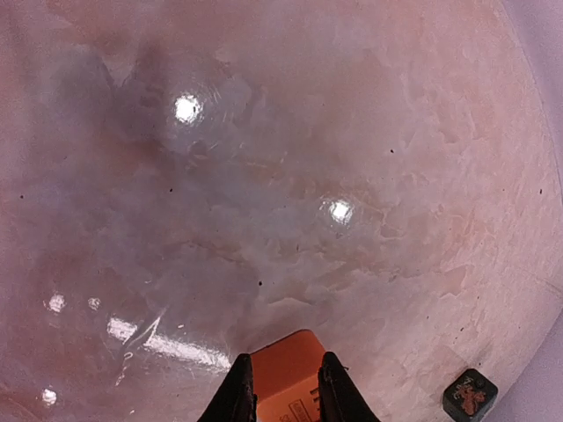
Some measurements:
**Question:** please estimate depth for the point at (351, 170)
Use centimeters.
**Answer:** The camera is 14.5 centimeters from the point at (351, 170).

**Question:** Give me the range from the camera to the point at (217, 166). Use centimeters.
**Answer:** Roughly 12.0 centimeters from the viewpoint.

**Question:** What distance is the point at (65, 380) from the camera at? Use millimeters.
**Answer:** Around 120 millimeters.

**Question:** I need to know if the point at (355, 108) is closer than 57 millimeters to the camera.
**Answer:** No

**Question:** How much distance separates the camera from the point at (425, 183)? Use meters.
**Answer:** Roughly 0.169 meters.

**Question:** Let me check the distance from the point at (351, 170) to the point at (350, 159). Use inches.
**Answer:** That's roughly 0.2 inches.

